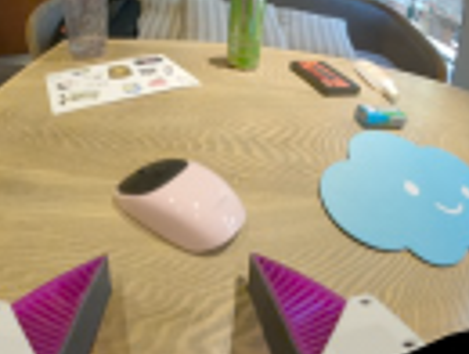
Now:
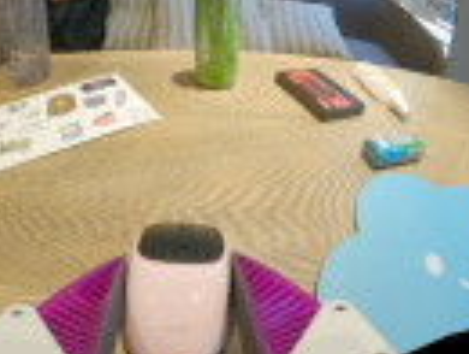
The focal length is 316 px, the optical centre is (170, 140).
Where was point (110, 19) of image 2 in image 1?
[142, 19]
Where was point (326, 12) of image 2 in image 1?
[340, 26]
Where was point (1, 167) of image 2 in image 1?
[75, 108]
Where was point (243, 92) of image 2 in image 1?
[264, 73]
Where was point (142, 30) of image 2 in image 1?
[171, 31]
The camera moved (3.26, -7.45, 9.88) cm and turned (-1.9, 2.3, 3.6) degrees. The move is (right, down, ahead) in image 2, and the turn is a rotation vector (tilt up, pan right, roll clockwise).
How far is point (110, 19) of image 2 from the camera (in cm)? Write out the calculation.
Same point in image 1: (142, 19)
Lens distortion: too large to triangulate
Depth ≈ 123.1 cm
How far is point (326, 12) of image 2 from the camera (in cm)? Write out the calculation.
Same point in image 1: (340, 26)
Lens distortion: too large to triangulate
Depth ≈ 117.3 cm
